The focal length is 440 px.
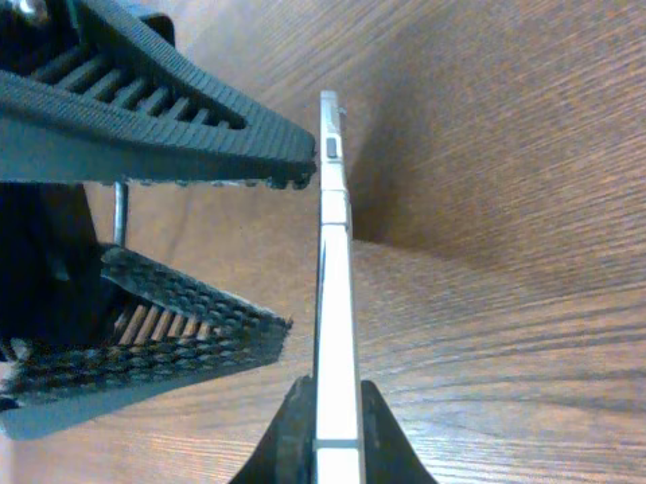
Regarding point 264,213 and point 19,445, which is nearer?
point 264,213

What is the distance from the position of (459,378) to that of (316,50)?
7.08 inches

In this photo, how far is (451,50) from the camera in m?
0.18

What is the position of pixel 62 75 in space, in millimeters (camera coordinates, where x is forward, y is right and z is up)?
(87, -51, 33)

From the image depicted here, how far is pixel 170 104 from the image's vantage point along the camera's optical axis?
0.09m

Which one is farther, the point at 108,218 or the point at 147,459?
the point at 108,218

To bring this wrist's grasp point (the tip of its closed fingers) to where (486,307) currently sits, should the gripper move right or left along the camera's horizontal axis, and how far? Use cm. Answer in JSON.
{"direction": "right", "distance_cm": 5.6}

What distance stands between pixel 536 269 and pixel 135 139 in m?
0.13

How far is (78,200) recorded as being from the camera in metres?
0.15

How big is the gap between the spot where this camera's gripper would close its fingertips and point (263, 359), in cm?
5.0

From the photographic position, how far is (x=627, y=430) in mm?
125

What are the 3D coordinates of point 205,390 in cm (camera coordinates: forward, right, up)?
(29.1, -7.7, -9.8)

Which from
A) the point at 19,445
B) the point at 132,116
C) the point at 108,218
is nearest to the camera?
the point at 132,116

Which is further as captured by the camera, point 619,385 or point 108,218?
point 108,218

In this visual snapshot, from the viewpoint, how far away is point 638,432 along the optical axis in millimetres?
123

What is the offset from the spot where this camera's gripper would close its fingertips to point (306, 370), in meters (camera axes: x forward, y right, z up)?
(0.129, -0.013, -0.031)

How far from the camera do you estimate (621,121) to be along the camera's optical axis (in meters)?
0.13

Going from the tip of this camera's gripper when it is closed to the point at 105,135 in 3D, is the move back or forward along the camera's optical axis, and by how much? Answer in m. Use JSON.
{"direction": "back", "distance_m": 0.024}

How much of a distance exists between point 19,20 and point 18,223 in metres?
0.06

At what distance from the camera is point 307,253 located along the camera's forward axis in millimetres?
229

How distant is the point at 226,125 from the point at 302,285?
0.15 meters

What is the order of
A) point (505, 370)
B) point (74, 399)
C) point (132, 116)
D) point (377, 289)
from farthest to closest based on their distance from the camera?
point (377, 289), point (505, 370), point (74, 399), point (132, 116)

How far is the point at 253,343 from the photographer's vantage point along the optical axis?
13.9 cm

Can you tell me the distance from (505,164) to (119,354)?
144 millimetres

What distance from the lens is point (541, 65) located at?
0.15 metres

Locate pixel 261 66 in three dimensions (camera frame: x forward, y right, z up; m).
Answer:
(0.271, -0.037, 0.109)
